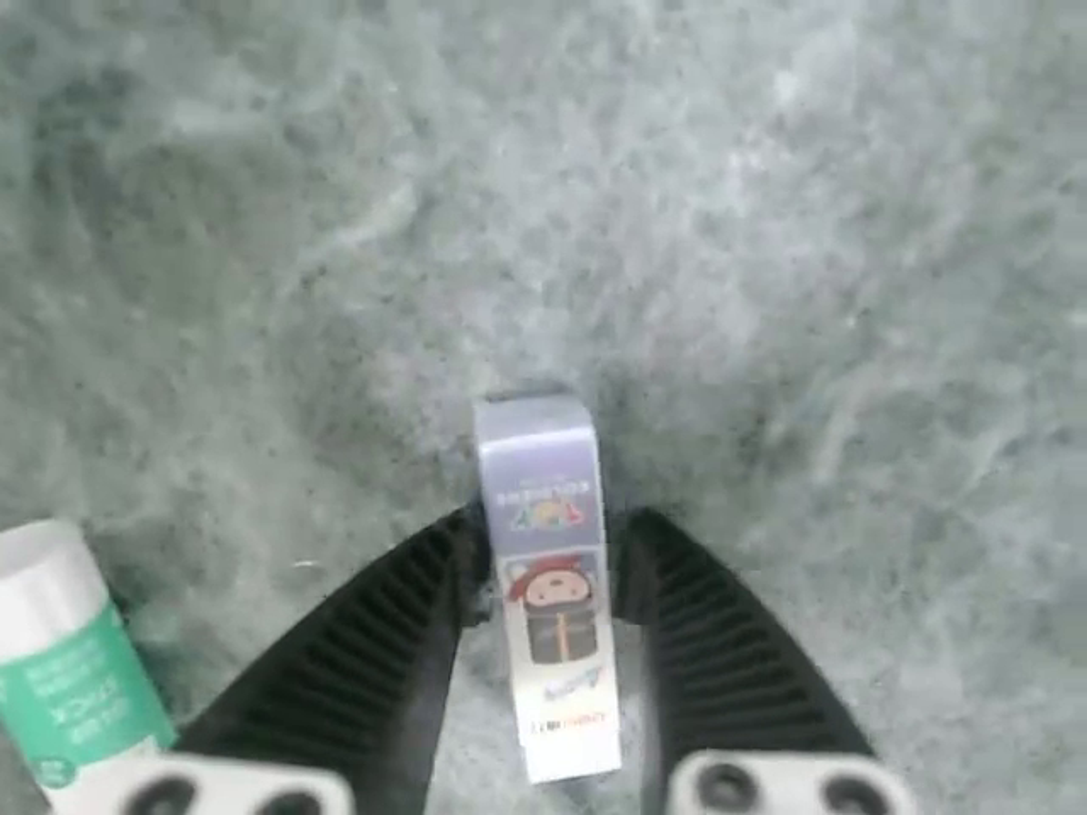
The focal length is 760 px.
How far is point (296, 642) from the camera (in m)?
0.10
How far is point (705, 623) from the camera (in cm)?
10.1
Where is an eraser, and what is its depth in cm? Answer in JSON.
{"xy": [540, 493], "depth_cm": 11.2}
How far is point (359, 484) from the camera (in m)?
0.12
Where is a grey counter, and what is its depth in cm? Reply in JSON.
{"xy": [816, 204], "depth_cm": 10.7}
